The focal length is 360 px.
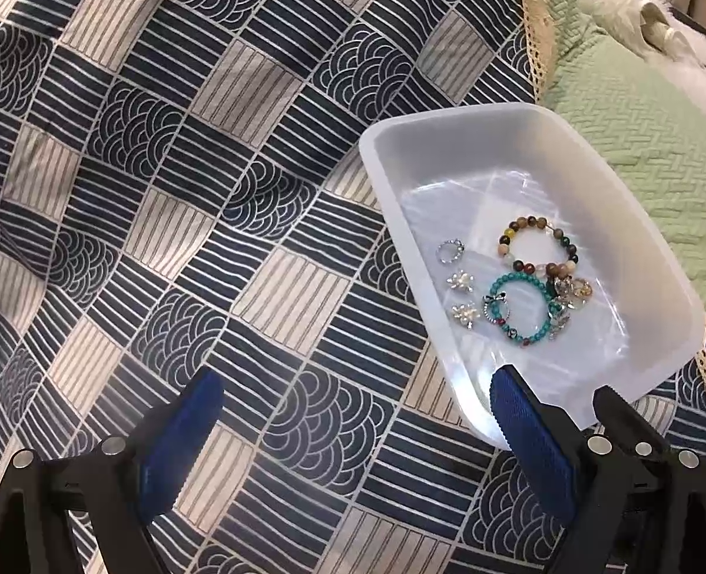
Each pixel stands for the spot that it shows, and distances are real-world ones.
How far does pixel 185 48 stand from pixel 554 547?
1.533ft

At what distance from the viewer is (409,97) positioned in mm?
312

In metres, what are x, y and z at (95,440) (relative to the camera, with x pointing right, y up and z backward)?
(-0.210, -0.129, -0.223)

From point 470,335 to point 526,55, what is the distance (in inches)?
11.68

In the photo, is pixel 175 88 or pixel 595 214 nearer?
pixel 175 88

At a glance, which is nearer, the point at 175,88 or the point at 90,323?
the point at 175,88

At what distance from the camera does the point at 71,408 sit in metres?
0.24

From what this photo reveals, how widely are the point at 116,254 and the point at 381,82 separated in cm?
30.5

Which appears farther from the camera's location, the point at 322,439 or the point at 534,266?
the point at 534,266

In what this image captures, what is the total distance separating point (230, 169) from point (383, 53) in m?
0.17

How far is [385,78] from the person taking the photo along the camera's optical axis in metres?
0.29

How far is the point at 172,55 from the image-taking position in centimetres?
22.2

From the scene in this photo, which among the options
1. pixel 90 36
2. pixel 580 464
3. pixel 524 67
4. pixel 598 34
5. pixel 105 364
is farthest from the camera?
pixel 598 34

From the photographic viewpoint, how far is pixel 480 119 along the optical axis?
313mm

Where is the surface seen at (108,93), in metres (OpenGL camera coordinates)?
(-0.201, 0.156, -0.215)

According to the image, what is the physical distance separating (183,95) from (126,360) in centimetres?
23.0

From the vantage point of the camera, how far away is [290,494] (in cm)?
21.0

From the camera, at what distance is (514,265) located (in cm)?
28.8

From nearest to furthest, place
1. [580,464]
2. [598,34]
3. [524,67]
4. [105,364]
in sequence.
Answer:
[580,464] < [105,364] < [524,67] < [598,34]

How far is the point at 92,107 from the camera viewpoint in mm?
217

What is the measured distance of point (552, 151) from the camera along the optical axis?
31.0cm

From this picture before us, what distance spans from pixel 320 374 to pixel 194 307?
0.12m

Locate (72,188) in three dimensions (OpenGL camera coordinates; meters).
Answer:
(-0.261, 0.088, -0.253)
